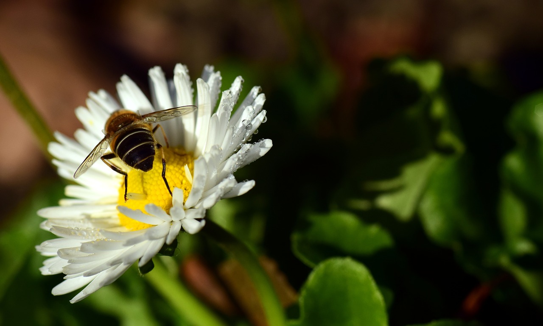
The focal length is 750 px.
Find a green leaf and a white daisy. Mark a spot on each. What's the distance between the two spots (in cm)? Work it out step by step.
Green leaf: at (337, 238), depth ≈ 8.6 cm
White daisy: at (149, 203), depth ≈ 7.7 cm
Difference in the image plane ≈ 2.1 cm
Depth difference = 8.6 - 7.7 = 0.9 cm
Straight-line distance = √(difference in the image plane² + depth difference²) = √(2.1² + 0.9²) = 2.3 cm
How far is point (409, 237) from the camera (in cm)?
9.8
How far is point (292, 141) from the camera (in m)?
0.11
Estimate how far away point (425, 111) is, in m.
0.10
